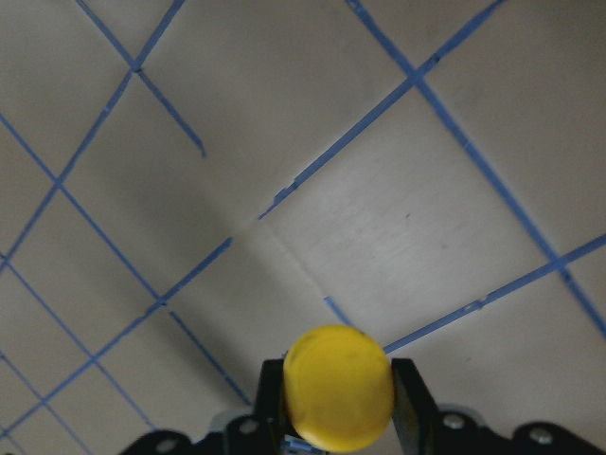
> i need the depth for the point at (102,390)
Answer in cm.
83.5 centimetres
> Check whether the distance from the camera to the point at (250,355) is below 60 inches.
yes
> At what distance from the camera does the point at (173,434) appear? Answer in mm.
111 millimetres
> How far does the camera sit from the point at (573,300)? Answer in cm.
46.4 centimetres
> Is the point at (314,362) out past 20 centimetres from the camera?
no
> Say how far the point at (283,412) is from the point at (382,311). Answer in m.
0.424 metres
